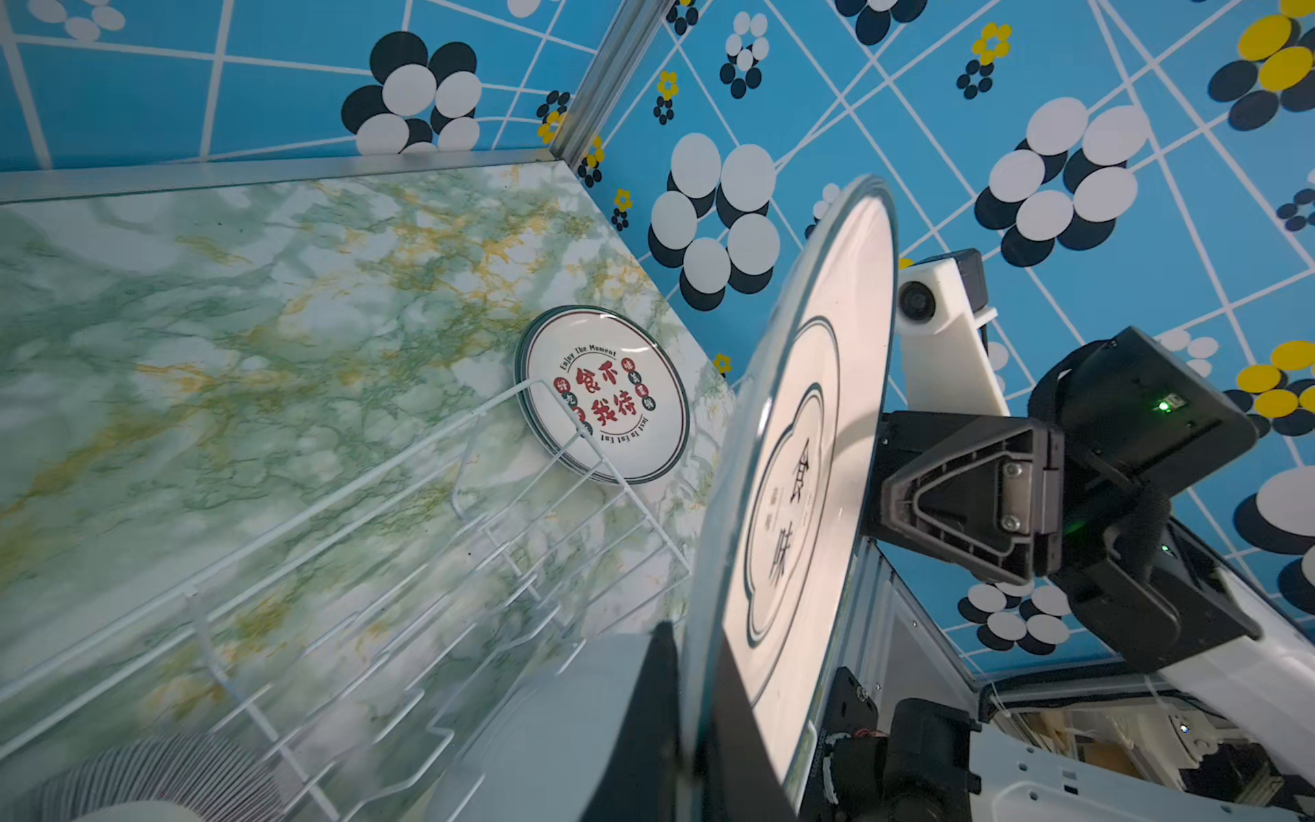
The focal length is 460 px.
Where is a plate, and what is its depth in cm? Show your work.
Position in the image: (600, 364)
Edge pixels: (517, 355), (689, 425)
Size in pixels = sqrt((689 - 517)**2 + (425 - 355)**2) = 186 px
Real size ~ 20.3 cm
Distance = focal length * real size / size in pixels = 460 * 20.3 / 186 = 50.2 cm
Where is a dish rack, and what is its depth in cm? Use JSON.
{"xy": [413, 669], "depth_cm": 30.7}
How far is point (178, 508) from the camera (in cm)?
27.2
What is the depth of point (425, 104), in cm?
49.4
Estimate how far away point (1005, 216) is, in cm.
49.9
